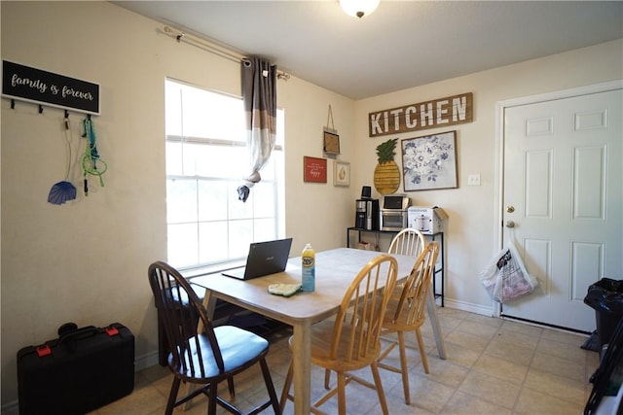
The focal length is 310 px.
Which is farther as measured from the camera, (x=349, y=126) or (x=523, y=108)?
(x=349, y=126)

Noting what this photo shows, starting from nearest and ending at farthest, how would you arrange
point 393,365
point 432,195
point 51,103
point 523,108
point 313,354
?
point 313,354 < point 51,103 < point 393,365 < point 523,108 < point 432,195

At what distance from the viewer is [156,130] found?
222 cm

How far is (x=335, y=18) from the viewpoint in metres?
2.15

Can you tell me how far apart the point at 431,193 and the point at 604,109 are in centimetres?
156

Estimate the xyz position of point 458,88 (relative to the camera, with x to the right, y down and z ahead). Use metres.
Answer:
(1.56, -1.25, 3.24)

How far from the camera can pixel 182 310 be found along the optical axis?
4.17 feet

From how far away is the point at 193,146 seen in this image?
2545mm

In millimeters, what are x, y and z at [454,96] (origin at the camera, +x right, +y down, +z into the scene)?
(1509, -1174, 3248)

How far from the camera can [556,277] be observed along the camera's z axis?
9.13 ft

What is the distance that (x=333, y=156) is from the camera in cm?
374

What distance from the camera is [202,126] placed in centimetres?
260

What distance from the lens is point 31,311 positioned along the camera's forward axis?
5.69 feet

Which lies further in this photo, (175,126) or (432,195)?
(432,195)

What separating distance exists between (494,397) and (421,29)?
2.53 m

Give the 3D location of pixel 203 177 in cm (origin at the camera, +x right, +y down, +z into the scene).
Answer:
(-91, -25, 259)

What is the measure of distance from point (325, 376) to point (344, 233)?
2.14 metres

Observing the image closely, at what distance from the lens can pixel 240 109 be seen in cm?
285

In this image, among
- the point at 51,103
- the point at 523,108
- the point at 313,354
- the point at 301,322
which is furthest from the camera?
the point at 523,108

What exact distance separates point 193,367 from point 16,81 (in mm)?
1776

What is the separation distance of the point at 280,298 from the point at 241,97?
1.99 m

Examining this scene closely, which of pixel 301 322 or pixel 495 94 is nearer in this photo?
pixel 301 322

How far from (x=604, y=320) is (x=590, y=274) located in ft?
2.18
